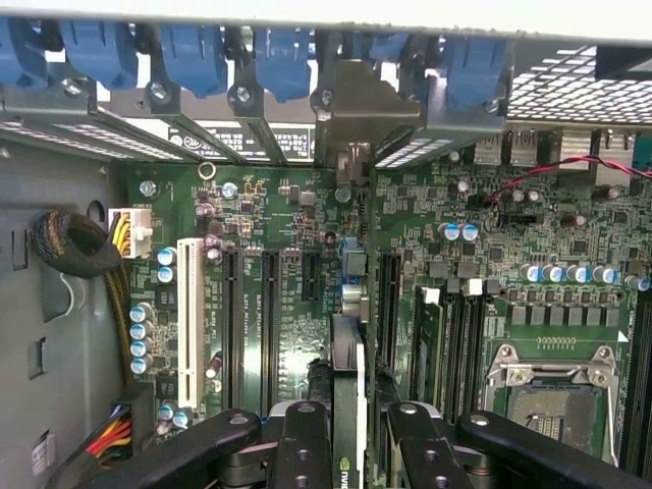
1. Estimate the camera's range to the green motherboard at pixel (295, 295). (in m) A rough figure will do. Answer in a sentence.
The camera is separated from the green motherboard at pixel (295, 295) by 0.21 m.
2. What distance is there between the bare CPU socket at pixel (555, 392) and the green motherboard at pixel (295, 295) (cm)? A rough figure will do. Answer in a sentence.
As the crow flies, the bare CPU socket at pixel (555, 392) to the green motherboard at pixel (295, 295) is 15 cm.
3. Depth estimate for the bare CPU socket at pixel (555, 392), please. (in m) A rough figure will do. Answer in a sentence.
The estimated depth of the bare CPU socket at pixel (555, 392) from the camera is 0.22 m.
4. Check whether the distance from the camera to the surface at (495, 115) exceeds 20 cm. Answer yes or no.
no
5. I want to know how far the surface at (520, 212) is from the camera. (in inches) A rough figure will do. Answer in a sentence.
Along the camera's viewing axis, the surface at (520, 212) is 8 in out.
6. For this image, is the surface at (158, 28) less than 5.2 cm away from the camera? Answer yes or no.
no
